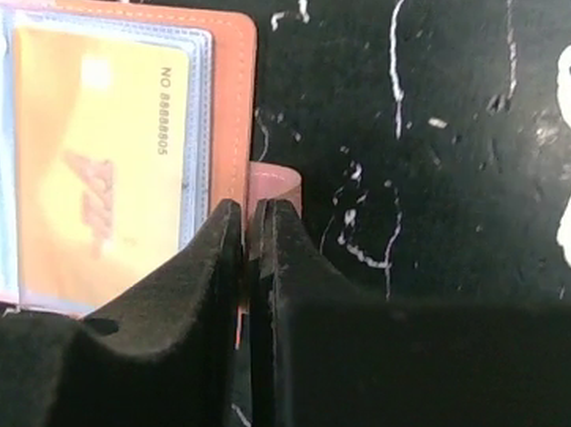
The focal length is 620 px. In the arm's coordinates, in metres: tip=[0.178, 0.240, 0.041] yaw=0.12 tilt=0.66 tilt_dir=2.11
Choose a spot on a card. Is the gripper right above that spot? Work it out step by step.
Card: pixel (100, 103)
Spot straight below the gripper: (281, 177)
Error right in the picture ≈ -0.052 m
Error up in the picture ≈ 0.018 m
Picture right, in the arm's axes = (cos(yaw), sin(yaw)) = (cos(0.12), sin(0.12)) = (0.993, 0.120)
Picture up, in the arm's axes = (-sin(yaw), cos(yaw)) = (-0.120, 0.993)
Move = error right × picture right + error up × picture up = -0.052 × (0.993, 0.120) + 0.018 × (-0.120, 0.993) = (-0.054, 0.012) m
Target = tip + move = (0.178, 0.240) + (-0.054, 0.012) = (0.124, 0.252) m
Distance to move = √((-0.054)² + 0.012²) = 0.055 m
Lined up (within 0.02 m)? 0.055 ≥ 0.02, so no
